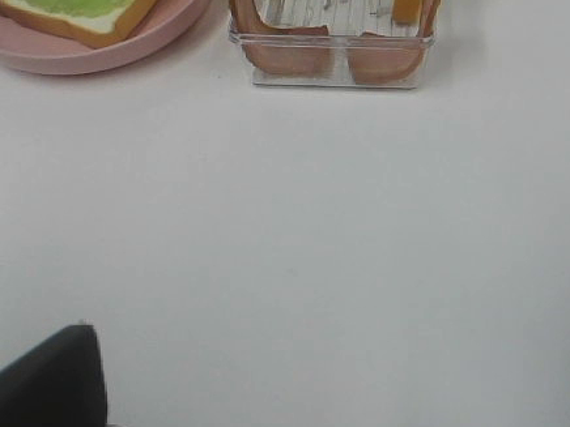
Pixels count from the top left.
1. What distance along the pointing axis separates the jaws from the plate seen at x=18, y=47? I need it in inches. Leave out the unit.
15.0
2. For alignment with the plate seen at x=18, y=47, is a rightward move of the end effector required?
no
